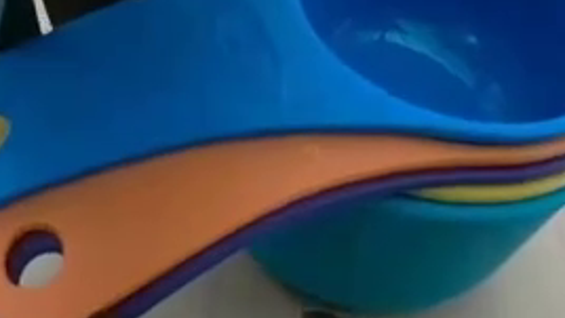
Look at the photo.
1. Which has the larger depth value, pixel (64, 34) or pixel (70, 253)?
pixel (64, 34)
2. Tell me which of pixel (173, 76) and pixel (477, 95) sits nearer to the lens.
pixel (173, 76)
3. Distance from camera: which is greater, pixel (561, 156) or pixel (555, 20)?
pixel (555, 20)
